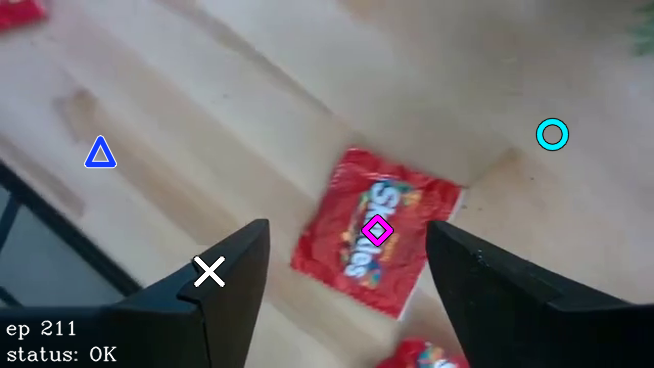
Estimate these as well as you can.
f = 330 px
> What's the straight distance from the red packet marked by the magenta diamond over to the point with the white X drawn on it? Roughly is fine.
0.12 metres
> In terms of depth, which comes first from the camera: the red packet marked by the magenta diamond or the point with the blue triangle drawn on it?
the red packet marked by the magenta diamond
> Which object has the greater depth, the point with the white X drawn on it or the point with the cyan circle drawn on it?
the point with the cyan circle drawn on it
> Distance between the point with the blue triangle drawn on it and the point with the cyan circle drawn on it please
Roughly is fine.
0.27 metres
